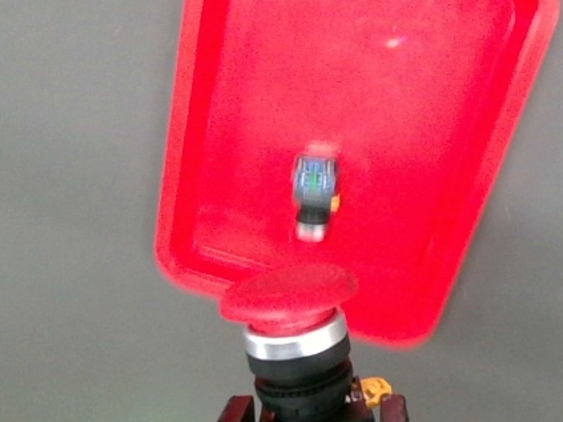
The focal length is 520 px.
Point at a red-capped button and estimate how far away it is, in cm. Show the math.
Pixel: (282, 302)
Opposite edges: (220, 312), (355, 290)
Span in pixels = √((355 - 220)² + (312 - 290)²) = 137 px
Physical span ≈ 3.8 cm
Depth = focal length · physical span / span in pixels = 520 · 3.8 / 137 = 14.4 cm
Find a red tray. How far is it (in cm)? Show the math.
Pixel: (382, 49)
Opposite edges: (178, 68), (500, 160)
Span in pixels = √((500 - 178)² + (160 - 68)²) = 335 px
Physical span ≈ 26.2 cm
Depth = focal length · physical span / span in pixels = 520 · 26.2 / 335 = 40.7 cm
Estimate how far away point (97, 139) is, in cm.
45.2
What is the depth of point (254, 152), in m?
0.443
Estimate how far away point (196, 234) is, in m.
0.479
